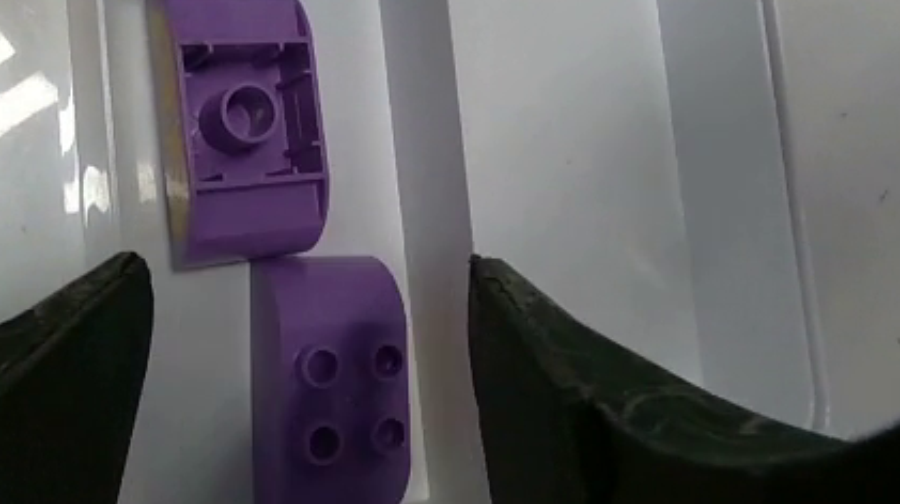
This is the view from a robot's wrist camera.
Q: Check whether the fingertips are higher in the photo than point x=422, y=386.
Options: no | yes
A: yes
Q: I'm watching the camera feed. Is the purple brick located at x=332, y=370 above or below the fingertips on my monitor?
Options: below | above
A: below
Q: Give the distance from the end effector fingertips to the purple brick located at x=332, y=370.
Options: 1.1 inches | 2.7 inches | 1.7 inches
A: 1.7 inches
